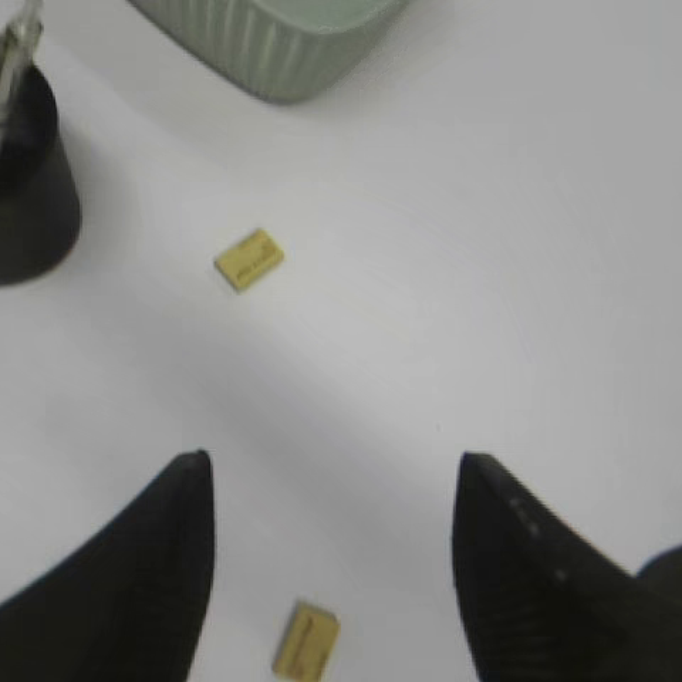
What's the straight-line gap from fingertip to the yellow eraser seen at (256, 255)? 260 millimetres away.
